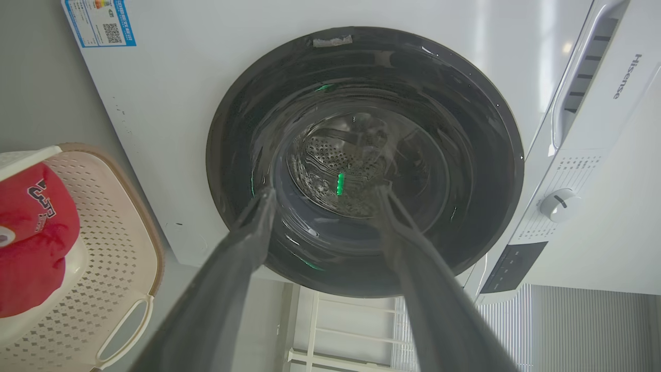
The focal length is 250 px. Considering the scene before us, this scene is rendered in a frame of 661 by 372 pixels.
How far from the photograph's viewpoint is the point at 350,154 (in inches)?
18.30

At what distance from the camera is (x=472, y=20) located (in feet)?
0.952

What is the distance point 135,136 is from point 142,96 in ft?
0.290

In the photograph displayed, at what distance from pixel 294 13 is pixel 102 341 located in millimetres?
562

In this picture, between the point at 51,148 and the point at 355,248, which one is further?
the point at 355,248

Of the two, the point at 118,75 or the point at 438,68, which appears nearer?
the point at 438,68

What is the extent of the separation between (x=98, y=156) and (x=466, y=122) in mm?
499

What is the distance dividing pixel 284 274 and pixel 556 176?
1.660ft

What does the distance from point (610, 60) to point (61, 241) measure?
0.765m

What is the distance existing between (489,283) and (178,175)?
2.271ft

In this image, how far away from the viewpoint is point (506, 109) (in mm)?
305

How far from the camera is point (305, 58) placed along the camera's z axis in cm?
32.4

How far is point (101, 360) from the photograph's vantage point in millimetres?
351

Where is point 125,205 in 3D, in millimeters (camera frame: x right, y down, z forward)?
(-313, 42, 380)

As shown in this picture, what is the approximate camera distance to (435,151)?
38.5cm

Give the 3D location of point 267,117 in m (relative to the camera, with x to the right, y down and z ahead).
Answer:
(-0.094, -0.092, 0.382)

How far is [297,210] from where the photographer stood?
51.7cm

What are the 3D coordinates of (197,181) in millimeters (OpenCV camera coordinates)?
(-260, 5, 495)

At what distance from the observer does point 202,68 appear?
1.258ft

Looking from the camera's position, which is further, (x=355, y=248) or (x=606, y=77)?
(x=355, y=248)

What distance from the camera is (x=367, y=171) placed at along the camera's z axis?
477 mm
